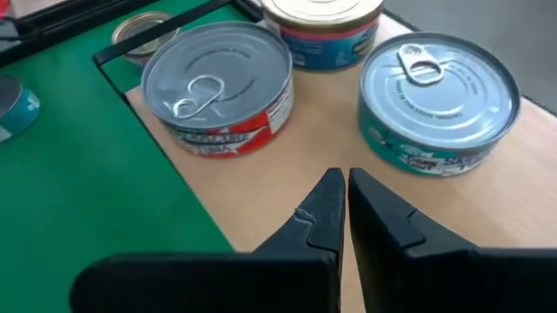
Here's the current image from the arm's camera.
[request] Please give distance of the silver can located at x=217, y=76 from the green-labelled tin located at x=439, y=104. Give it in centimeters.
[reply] That's roughly 12.4 cm.
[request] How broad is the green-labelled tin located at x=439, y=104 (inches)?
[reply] Looks like 3.1 in.
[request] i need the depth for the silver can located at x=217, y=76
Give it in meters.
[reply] Estimated at 0.188 m.
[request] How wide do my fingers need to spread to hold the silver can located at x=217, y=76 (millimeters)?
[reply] It measures about 82 mm.
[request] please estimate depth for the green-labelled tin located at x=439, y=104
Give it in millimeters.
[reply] Roughly 172 mm.
